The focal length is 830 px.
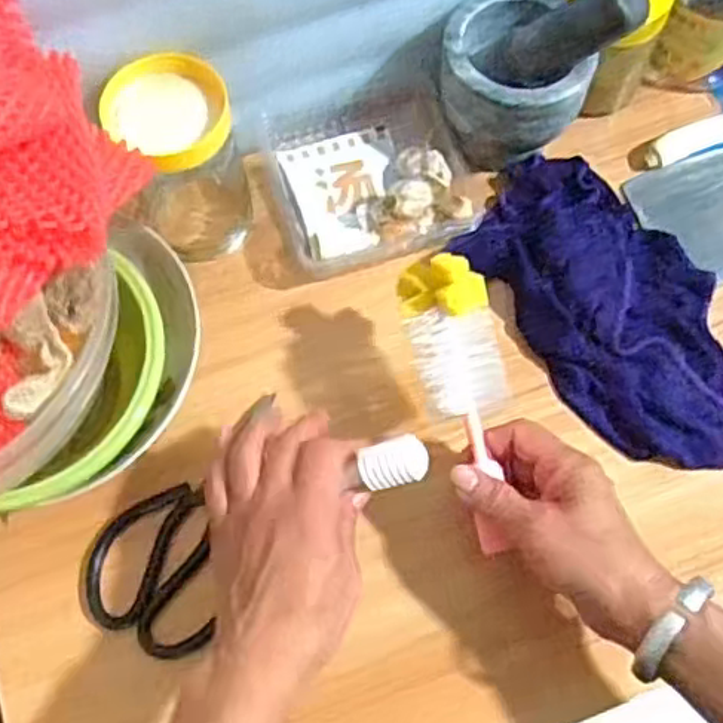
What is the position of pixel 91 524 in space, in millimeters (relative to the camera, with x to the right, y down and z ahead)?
(-185, 112, 563)

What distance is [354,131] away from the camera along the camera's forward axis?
0.647 m

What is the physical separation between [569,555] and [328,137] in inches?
14.50

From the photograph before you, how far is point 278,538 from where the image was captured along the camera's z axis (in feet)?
1.459

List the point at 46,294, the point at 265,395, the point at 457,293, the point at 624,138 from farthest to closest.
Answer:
the point at 624,138 > the point at 265,395 > the point at 457,293 > the point at 46,294

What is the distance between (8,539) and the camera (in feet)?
1.781

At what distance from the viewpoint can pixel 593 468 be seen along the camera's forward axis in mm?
462

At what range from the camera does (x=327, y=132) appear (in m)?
0.644

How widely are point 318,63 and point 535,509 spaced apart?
0.365m

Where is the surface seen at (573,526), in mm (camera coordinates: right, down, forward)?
(114, 88, 447)

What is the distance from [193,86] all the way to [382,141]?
0.587 feet

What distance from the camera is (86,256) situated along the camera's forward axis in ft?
1.371

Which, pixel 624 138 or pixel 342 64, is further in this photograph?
pixel 624 138

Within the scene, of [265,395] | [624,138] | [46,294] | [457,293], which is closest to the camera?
[46,294]

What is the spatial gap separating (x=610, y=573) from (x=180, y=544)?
0.276m

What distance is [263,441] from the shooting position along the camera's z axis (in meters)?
0.492

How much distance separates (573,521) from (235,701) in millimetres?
198

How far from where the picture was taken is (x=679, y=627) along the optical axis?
422mm

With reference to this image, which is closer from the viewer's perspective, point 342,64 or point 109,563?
point 109,563

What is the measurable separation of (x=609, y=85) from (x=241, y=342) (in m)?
0.353

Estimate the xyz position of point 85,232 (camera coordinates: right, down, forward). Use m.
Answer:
(-0.139, -0.065, 0.413)

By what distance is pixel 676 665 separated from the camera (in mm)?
423

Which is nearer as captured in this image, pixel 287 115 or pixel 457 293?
pixel 457 293
